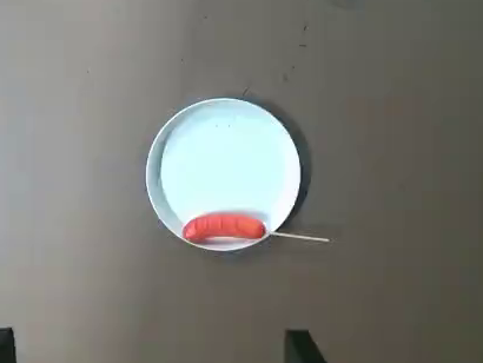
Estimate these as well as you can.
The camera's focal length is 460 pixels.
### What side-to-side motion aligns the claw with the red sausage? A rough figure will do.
The left-right offset of the red sausage with respect to the end effector is 78 mm right.

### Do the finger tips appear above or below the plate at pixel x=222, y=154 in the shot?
In the shot, the finger tips are below the plate at pixel x=222, y=154.

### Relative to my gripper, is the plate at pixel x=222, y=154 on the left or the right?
In this image, the plate at pixel x=222, y=154 sits on the gripper's right.

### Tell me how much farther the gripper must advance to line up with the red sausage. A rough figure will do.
Along where the gripper points, the separation between its tips and the red sausage is 383 mm.

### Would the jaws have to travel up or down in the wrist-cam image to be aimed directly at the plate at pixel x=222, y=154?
For the fingers to point right at the plate at pixel x=222, y=154, the wrist-cam view says move up.

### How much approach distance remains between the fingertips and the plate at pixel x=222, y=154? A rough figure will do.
Along the tool axis, the plate at pixel x=222, y=154 sits beyond the tool tip by 406 mm.

